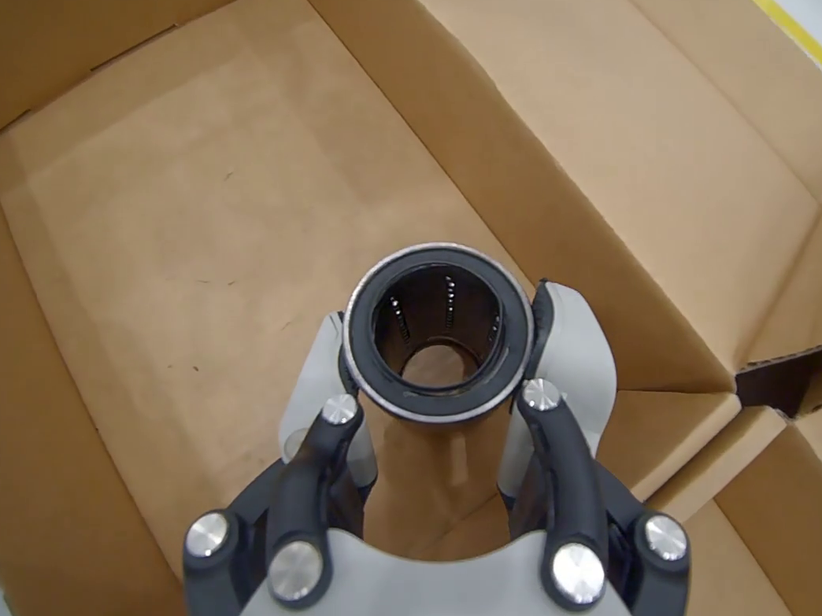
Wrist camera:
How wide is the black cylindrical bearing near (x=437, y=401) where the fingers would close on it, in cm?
5.2
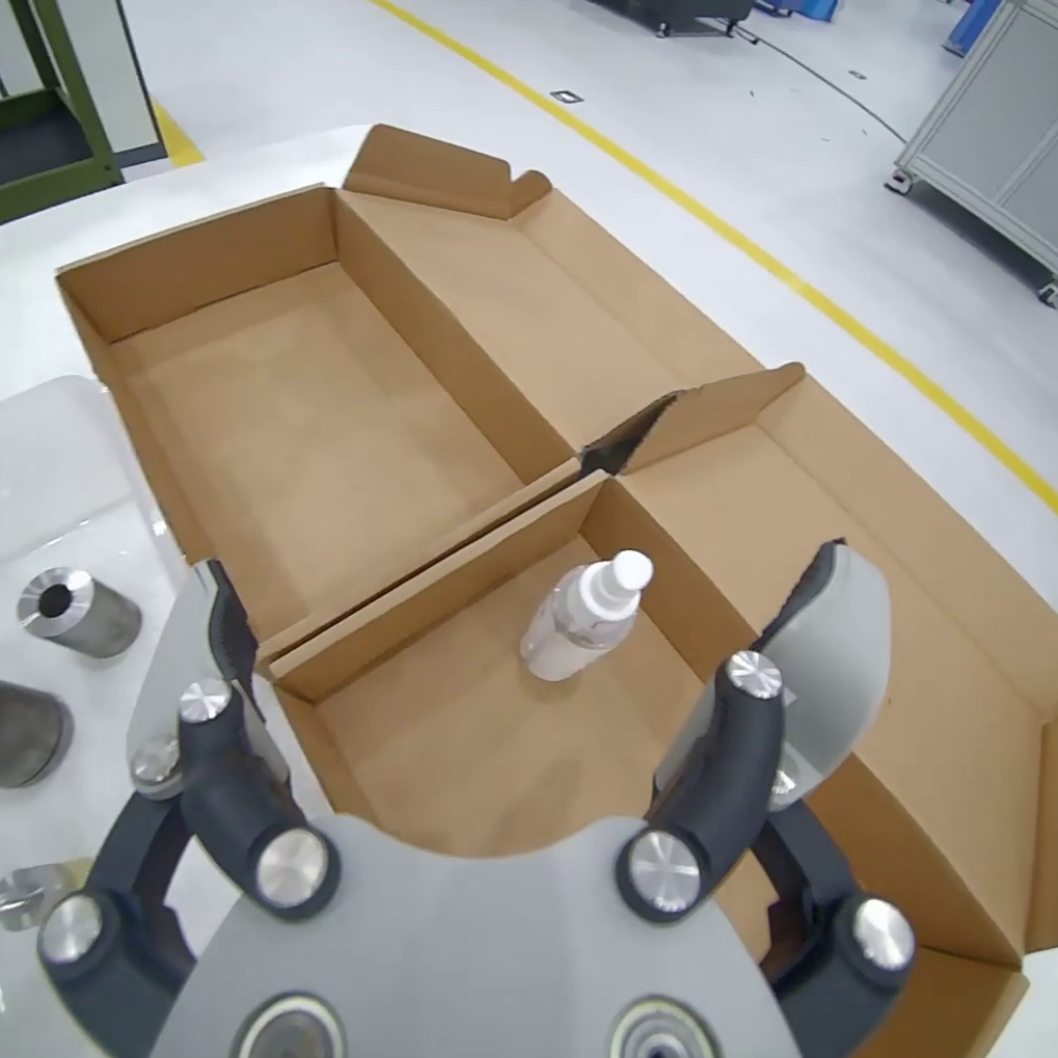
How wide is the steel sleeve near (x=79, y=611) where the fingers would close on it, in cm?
3.8
